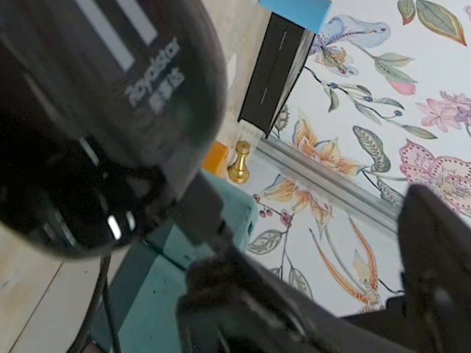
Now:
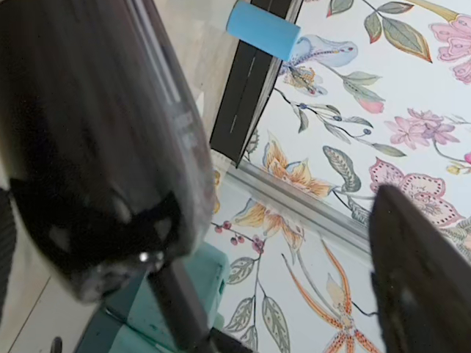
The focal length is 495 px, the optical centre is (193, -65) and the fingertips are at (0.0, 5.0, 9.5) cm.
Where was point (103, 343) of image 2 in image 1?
[142, 268]
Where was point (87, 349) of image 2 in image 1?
[126, 272]
